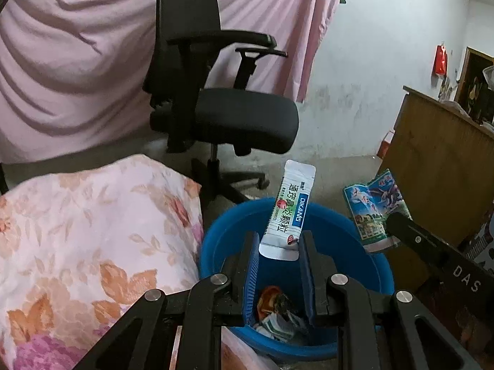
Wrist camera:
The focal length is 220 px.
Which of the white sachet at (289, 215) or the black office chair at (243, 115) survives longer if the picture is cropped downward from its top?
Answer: The white sachet.
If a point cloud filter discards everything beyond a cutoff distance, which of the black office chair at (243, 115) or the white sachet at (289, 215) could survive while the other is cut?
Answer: The white sachet.
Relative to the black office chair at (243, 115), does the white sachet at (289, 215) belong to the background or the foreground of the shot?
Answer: The foreground.
